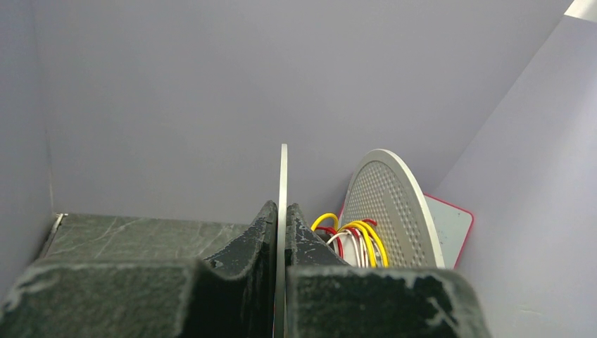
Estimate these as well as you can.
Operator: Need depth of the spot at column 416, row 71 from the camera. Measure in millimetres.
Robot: 842 millimetres.
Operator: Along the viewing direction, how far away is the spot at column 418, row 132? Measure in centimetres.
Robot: 97.3 centimetres.
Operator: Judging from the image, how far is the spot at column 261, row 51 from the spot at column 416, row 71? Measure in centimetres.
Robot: 43.6 centimetres.
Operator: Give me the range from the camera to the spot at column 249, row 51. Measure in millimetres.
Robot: 699 millimetres.
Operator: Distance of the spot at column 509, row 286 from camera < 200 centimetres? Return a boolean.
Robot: True
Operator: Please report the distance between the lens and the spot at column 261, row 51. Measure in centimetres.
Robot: 70.5 centimetres.
